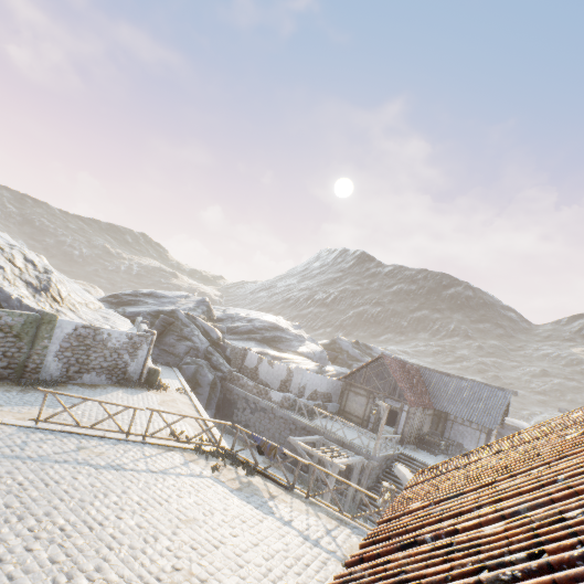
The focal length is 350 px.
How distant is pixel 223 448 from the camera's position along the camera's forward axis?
544 inches

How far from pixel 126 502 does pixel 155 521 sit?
3.23 ft

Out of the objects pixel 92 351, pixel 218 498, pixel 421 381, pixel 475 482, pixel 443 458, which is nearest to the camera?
pixel 475 482

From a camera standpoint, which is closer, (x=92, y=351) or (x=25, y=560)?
(x=25, y=560)

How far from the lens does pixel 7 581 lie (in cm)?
532

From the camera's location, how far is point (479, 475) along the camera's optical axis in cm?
541

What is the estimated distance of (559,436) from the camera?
575 centimetres

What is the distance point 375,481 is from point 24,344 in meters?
20.1

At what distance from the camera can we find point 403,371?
28.4 m

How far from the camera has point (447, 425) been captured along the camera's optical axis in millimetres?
28743

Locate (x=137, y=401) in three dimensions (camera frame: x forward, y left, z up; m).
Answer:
(16.73, 7.70, -5.50)

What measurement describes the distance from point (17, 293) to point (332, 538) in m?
17.8

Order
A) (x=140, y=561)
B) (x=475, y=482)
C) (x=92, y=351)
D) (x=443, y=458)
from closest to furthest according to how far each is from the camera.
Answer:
(x=475, y=482) < (x=140, y=561) < (x=92, y=351) < (x=443, y=458)

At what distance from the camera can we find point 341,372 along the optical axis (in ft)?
133

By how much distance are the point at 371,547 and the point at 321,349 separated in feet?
129

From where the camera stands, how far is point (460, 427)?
28171mm

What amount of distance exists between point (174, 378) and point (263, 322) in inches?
761

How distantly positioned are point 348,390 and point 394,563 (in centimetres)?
2644

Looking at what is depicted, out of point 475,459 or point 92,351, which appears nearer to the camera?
point 475,459

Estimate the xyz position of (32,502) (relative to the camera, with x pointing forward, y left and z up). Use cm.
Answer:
(734, 588, -481)

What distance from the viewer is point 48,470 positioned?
872 cm

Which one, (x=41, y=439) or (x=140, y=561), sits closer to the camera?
(x=140, y=561)

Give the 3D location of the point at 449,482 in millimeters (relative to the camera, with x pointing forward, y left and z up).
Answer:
(5719, -2534, -3125)
